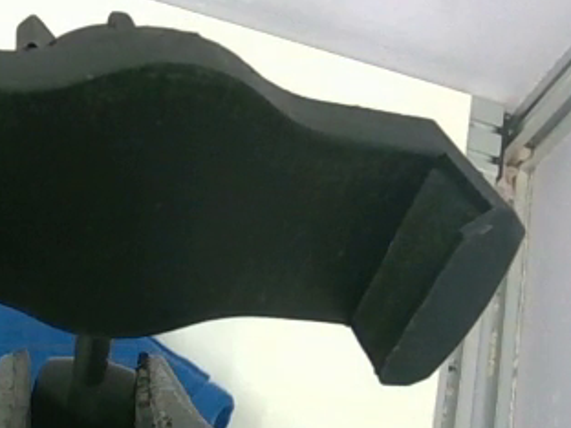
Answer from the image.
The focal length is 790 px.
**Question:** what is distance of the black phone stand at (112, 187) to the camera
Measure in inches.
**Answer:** Roughly 3.2 in from the viewpoint.

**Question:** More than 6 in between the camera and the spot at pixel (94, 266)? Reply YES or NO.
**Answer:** NO

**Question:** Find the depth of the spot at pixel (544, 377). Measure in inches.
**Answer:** Maybe 21.3 in.

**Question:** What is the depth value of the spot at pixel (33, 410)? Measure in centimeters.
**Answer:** Approximately 11.3 cm.

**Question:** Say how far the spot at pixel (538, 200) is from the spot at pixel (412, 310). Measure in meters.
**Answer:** Best guess: 0.574 m.

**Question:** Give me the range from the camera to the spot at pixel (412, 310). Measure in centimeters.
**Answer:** About 9.3 cm.

